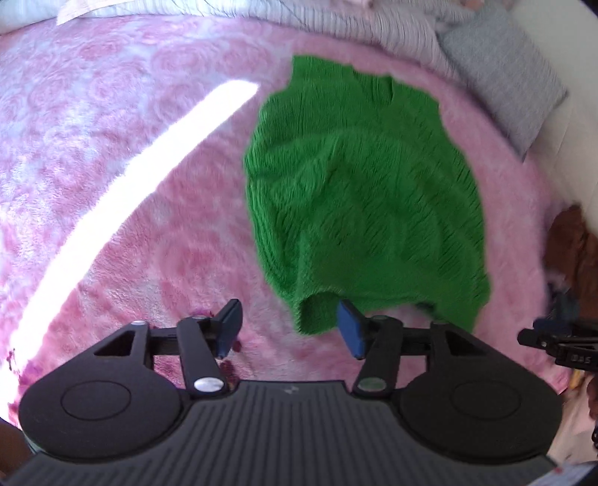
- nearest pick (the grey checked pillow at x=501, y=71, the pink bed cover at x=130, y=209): The pink bed cover.
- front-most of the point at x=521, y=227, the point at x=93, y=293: The point at x=93, y=293.
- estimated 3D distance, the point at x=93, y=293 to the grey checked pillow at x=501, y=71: 96.6 cm.
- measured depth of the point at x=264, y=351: 27.7 cm.
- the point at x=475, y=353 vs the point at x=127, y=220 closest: The point at x=475, y=353.
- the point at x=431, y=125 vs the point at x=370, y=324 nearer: The point at x=370, y=324.
